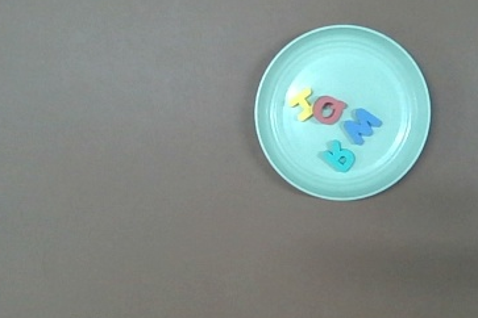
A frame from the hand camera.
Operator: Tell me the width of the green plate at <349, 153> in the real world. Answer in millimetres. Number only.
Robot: 199
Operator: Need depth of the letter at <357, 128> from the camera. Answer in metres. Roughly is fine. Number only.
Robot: 0.60
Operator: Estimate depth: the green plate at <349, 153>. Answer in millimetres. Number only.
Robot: 603
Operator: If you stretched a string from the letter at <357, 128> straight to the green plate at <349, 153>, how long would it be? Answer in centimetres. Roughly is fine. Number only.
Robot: 3
